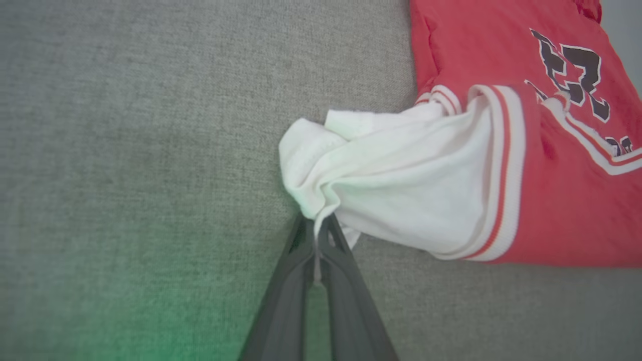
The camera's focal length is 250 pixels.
Measure the white sleeve seen at (386, 169) for me, longest side. [cm] Digits only. 7.2
Is the white sleeve seen at (386, 169)'s width under 10 cm? yes
distance camera the white sleeve seen at (386, 169)
[cm] Digits only. 8.7
